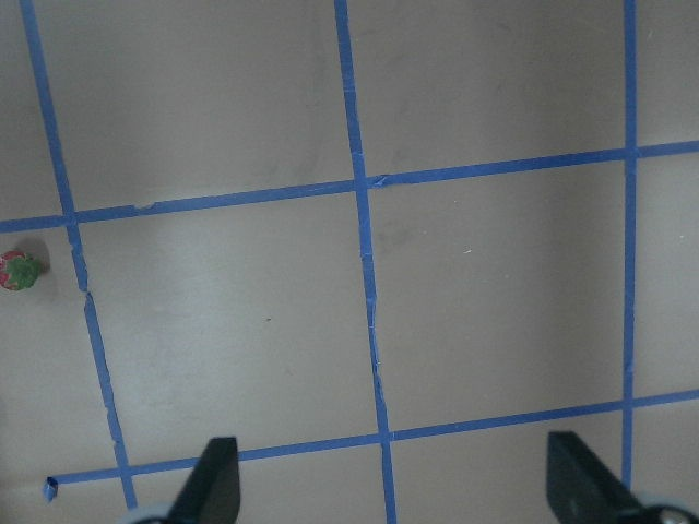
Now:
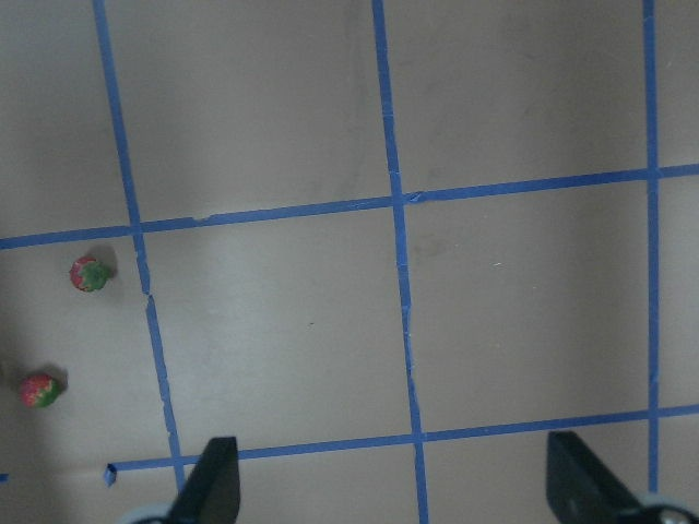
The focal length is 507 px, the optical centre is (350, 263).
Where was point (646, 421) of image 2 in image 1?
[619, 412]
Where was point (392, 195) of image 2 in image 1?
[355, 179]
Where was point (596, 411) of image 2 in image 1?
[571, 403]
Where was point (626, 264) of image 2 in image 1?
[601, 250]
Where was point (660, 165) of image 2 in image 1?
[638, 144]
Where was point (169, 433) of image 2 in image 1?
[115, 442]
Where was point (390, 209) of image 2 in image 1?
[353, 193]
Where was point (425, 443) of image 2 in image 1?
[392, 443]
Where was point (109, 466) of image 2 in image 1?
[49, 480]
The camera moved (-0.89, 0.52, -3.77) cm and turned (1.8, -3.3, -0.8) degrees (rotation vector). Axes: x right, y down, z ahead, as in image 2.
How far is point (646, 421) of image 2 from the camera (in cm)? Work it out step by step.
Match in image 1: (619, 412)
Lens distortion: small
With the camera's turn undone = (619, 412) rotated by (-1.8, 3.3, 0.8) degrees = (658, 439)
Shift in y = 439 - 421 = 18 px
Pixels from centre = 439 - 263 = 176 px
Depth = (focal length · move down - pixels from centre · move ahead) / shift = (507 · 0.52 - 176 · (-3.77)) / 18 = (263.64 - (-663.52)) / 18 = 927.16 / 18 = 51.5 cm
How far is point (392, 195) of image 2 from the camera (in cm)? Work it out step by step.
Match in image 1: (355, 179)
Lens distortion: small
With the camera's turn undone = (355, 179) rotated by (-1.8, 3.3, 0.8) degrees = (385, 195)
Shift in x = 385 - 392 = -7 px, too small to triangulate
Depth ≈ 46.9 cm
